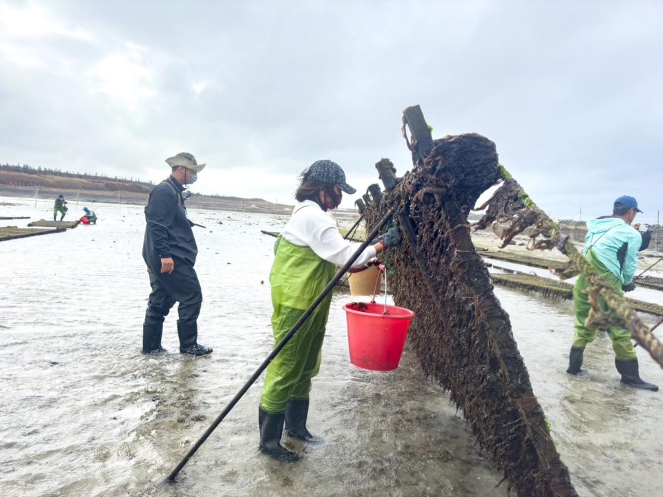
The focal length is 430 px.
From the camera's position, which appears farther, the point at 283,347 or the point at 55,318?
the point at 55,318

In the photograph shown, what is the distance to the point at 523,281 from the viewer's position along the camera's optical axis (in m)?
11.4

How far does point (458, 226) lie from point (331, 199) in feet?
3.28

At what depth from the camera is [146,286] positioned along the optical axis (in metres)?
8.55

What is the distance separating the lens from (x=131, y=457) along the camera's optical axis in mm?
2951

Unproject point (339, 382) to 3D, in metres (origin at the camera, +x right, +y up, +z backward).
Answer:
(0.08, -1.42, -4.61)

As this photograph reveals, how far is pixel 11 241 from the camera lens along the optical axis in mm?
13375

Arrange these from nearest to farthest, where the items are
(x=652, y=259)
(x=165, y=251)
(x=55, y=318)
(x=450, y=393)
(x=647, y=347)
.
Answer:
(x=647, y=347) → (x=450, y=393) → (x=165, y=251) → (x=55, y=318) → (x=652, y=259)

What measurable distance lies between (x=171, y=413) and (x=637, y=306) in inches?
355

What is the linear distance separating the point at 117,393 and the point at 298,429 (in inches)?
67.5

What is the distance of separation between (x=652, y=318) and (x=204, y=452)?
8934 mm

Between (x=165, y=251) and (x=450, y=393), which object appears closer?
(x=450, y=393)

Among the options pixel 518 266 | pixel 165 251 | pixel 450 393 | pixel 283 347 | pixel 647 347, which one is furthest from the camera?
pixel 518 266

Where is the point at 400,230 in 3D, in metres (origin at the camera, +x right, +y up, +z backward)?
(0.54, 0.14, -3.36)

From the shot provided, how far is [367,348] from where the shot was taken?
3.50m

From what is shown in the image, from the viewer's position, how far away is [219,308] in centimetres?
732

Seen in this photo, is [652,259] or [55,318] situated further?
[652,259]

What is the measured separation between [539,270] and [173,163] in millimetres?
13770

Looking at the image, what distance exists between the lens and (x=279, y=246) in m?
3.20

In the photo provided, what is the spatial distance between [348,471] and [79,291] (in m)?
6.44

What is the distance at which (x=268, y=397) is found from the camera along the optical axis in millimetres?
3070

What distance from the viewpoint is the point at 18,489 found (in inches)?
99.7

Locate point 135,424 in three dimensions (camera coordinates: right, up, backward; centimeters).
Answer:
(-152, -137, -336)
